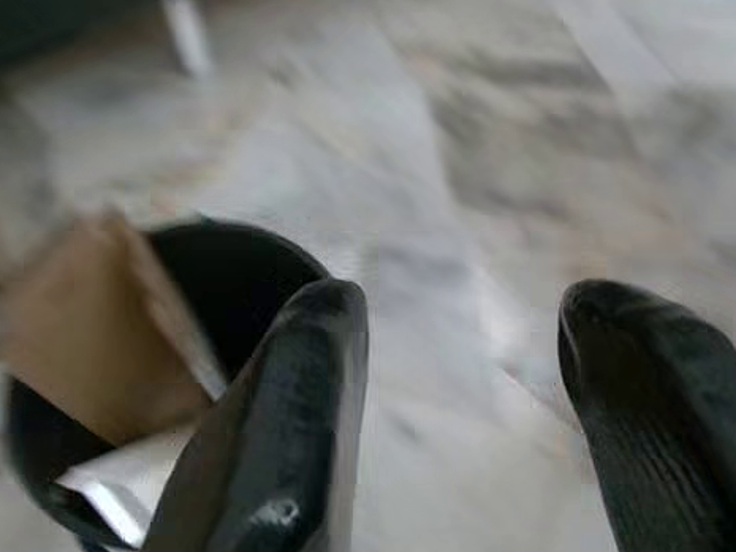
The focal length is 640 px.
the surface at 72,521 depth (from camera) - 47.6 centimeters
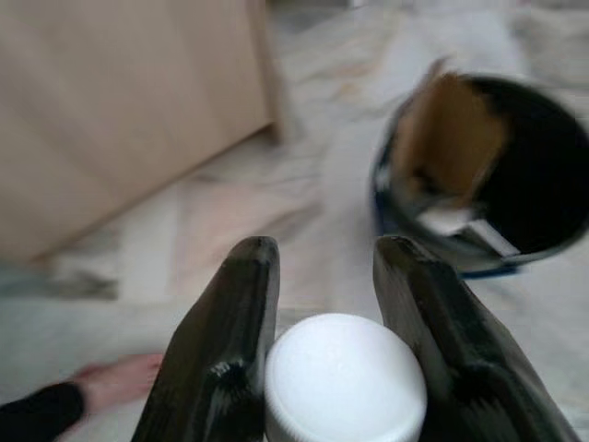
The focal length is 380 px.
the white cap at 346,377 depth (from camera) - 6.2 centimeters
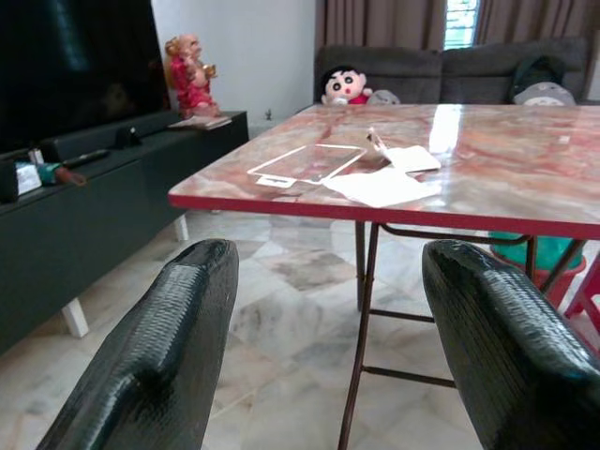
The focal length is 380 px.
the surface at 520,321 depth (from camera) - 6.1 centimeters
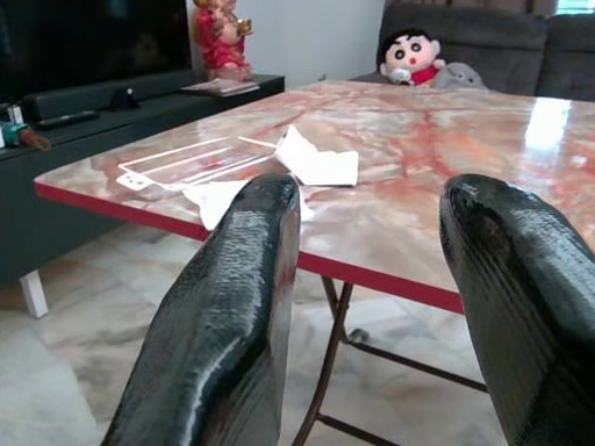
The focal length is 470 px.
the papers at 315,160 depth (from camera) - 57.0 centimeters
